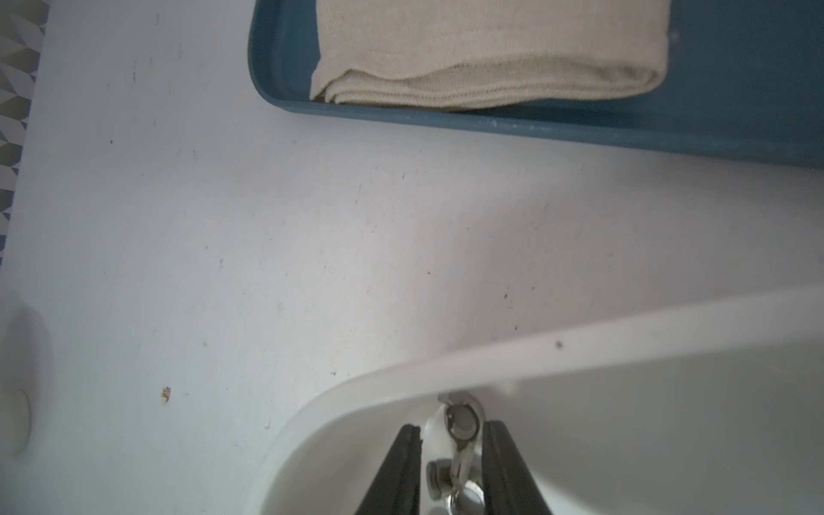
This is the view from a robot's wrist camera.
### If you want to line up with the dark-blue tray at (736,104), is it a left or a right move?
right

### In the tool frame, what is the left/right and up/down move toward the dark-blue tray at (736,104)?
right: 8.7 centimeters, up: 8.9 centimeters

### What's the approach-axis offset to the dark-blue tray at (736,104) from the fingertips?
3.4 centimeters

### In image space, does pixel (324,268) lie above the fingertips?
yes

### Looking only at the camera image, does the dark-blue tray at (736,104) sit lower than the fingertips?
no

